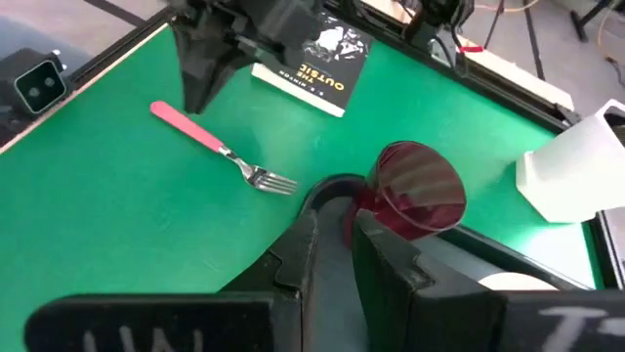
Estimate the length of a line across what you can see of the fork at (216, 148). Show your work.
Actual span ≈ 19.3 cm
Edge pixels: (150, 108), (290, 194)
Span in the image = sqrt((290 - 150)^2 + (194 - 108)^2) = 164 px
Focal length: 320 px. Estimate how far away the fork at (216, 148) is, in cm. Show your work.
Depth = focal length * actual span / span in the image = 320 * 19.3 / 164 = 37.7 cm
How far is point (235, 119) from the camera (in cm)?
40.5
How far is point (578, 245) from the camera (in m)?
0.477
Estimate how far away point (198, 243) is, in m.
0.312
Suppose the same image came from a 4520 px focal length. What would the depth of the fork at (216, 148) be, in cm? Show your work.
Depth = focal length * actual span / span in the image = 4520 * 19.3 / 164 = 531.9 cm
